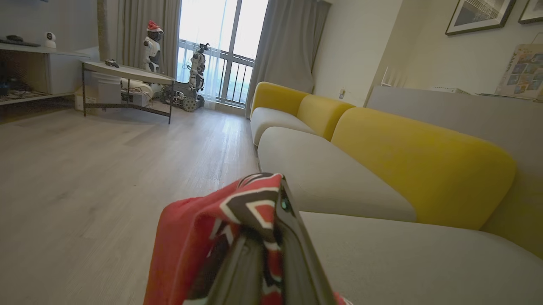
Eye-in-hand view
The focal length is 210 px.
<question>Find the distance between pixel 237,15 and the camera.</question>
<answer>~346.3 centimeters</answer>
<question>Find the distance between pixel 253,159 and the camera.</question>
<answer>~187.5 centimeters</answer>
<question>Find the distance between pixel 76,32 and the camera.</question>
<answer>~216.5 centimeters</answer>
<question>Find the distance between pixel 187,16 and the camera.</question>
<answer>~325.5 centimeters</answer>
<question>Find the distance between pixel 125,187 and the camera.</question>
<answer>~106.7 centimeters</answer>
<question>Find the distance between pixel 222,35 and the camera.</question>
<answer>~347.1 centimeters</answer>
